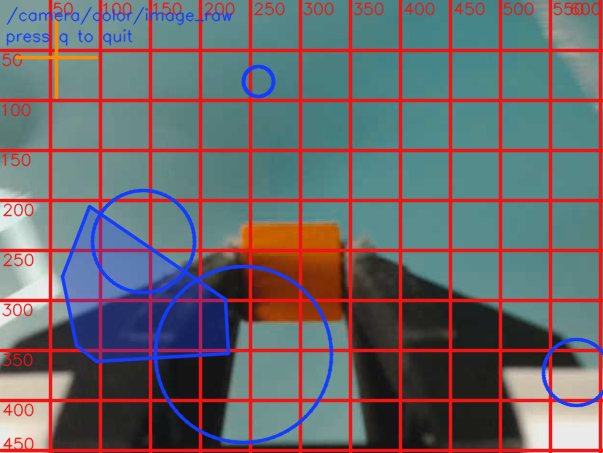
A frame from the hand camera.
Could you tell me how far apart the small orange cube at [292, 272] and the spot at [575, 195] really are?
Roughly 234mm in a straight line.
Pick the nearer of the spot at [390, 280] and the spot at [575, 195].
That would be the spot at [390, 280].
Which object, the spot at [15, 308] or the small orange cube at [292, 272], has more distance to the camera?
Looks like the spot at [15, 308].
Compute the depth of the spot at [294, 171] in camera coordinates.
339mm or so.
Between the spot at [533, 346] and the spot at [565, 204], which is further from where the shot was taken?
The spot at [565, 204] sits farther back.
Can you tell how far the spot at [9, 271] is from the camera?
Approximately 342mm.
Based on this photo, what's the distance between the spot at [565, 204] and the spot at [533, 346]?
roughly 257mm
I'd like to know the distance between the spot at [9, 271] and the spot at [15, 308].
It's about 21mm.
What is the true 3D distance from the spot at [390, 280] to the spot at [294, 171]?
My estimate is 224mm.
